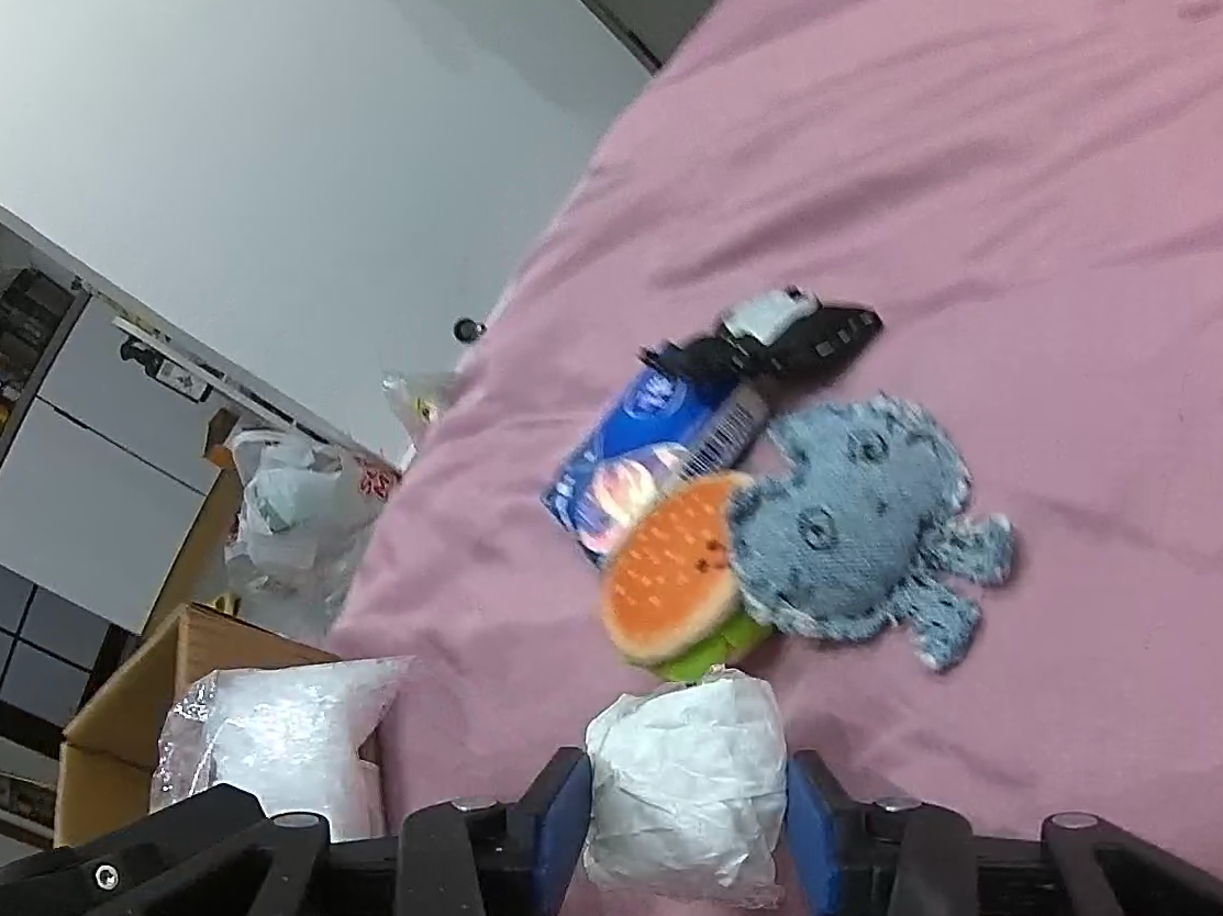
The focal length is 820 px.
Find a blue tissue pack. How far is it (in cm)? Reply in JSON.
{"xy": [663, 433], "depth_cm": 24.8}
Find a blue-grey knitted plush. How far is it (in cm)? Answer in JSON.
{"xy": [845, 547], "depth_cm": 18.8}
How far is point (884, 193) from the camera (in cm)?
26.0
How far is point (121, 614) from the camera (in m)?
2.069
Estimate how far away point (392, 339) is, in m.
1.271
